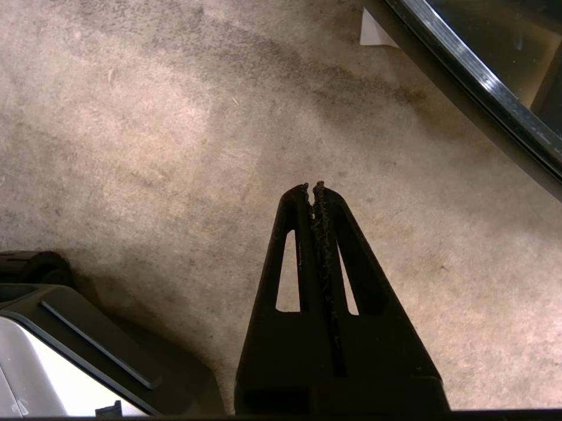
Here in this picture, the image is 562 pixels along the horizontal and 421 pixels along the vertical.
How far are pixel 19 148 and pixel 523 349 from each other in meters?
0.762

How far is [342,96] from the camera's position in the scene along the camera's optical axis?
50.2cm

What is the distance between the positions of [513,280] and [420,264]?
0.448 feet

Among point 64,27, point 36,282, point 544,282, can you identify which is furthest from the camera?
point 544,282

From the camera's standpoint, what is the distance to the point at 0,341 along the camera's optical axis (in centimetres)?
29.7

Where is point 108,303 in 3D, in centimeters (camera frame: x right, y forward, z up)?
(-24.6, 53.8, -13.2)

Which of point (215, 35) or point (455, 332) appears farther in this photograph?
point (455, 332)

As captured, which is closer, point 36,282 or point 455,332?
point 36,282

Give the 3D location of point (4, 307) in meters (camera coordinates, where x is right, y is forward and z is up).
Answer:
(-0.225, 0.305, -0.079)

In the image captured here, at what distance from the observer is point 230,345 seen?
54.4cm

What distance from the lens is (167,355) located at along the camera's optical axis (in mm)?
489

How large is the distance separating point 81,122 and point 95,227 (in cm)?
14.4

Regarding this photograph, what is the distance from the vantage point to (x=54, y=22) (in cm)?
48.9

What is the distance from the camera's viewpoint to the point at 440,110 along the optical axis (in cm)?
50.3

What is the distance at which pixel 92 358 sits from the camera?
0.314 metres

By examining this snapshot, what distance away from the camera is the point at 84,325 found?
1.101 ft

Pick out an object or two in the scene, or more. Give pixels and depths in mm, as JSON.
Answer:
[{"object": "carpet", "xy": [133, 147], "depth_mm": 511}]

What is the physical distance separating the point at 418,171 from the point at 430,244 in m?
0.103
